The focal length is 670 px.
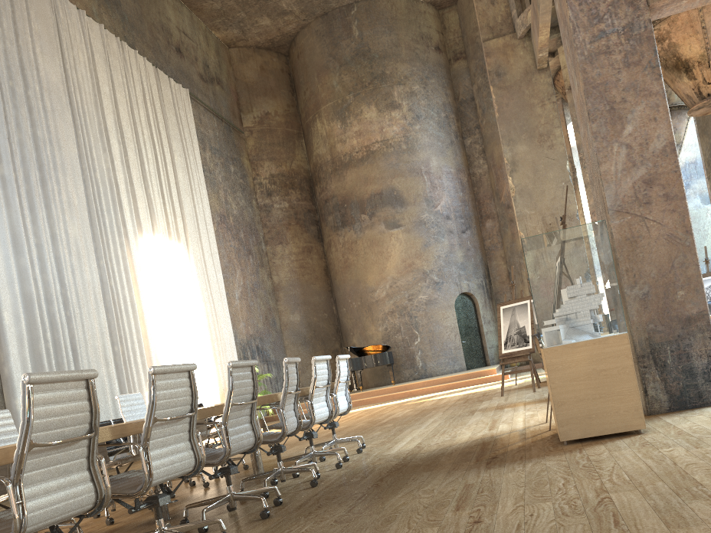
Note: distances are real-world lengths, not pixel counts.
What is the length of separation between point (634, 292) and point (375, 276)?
1456cm

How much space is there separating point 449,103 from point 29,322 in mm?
14975

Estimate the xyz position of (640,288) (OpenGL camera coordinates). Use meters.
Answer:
(2.37, -0.18, -5.62)

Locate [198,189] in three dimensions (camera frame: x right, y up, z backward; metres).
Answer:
(-3.83, 1.85, -16.94)

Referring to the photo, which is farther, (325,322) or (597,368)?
(325,322)

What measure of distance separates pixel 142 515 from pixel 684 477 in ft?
13.2

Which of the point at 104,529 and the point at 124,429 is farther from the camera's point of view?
the point at 104,529

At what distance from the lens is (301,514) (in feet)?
13.1

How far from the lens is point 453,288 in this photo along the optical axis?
19831mm

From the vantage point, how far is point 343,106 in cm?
2090

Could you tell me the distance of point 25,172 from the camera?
10900 mm

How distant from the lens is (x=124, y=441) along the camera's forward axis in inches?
392

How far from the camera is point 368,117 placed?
20.6m

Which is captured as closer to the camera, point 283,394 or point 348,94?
point 283,394

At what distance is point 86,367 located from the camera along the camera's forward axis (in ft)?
36.1

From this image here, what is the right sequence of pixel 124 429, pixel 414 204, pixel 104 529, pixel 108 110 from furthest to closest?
pixel 414 204 > pixel 108 110 > pixel 104 529 > pixel 124 429

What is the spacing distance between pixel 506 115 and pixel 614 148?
751 cm

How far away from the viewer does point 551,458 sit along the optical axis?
171 inches

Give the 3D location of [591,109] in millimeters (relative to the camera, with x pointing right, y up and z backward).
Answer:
(1977, 1303, -5890)

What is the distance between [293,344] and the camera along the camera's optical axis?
20.8m

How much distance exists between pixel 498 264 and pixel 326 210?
5598 millimetres

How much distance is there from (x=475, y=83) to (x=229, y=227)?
8.85 metres

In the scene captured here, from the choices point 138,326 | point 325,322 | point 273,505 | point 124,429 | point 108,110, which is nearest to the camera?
point 124,429
